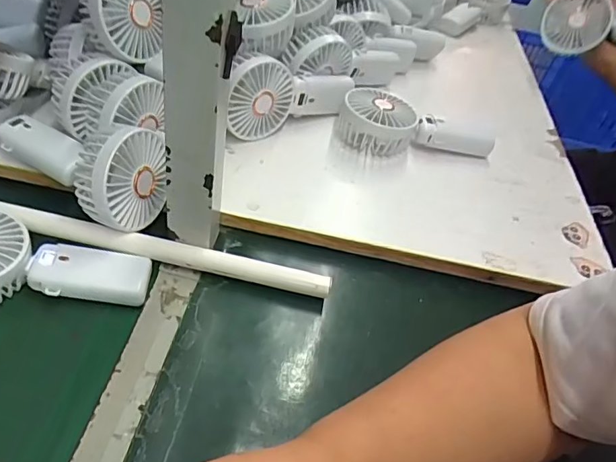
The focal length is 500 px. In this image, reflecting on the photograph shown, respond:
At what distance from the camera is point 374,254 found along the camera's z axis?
0.484m

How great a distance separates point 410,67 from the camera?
29.78 inches

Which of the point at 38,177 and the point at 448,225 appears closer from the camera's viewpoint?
the point at 38,177

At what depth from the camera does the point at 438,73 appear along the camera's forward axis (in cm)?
79.0

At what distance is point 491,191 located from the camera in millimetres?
573

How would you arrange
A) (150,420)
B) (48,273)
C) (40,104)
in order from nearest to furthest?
(150,420), (48,273), (40,104)

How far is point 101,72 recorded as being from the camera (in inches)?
18.05

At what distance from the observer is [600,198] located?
86.7 cm

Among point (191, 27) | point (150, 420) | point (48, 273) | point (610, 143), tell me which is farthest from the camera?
point (610, 143)

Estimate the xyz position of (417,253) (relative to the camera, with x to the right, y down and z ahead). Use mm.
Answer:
(102, 21, 477)

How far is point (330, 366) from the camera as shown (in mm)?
396

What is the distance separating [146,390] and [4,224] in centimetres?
18.6

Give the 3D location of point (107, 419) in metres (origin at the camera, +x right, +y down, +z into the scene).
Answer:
(-0.140, 0.131, 0.335)

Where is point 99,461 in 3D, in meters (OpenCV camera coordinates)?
(-0.137, 0.151, 0.314)

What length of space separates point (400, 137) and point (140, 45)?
11.21 inches

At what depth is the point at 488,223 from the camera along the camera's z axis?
0.533 metres

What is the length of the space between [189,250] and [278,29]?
0.254m

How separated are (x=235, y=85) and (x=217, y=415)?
318 millimetres

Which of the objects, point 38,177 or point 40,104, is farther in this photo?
point 40,104

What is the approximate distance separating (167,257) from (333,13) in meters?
0.367

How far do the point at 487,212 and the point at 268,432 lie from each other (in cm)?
33.5

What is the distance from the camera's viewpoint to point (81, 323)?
400 mm

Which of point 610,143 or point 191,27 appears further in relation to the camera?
point 610,143
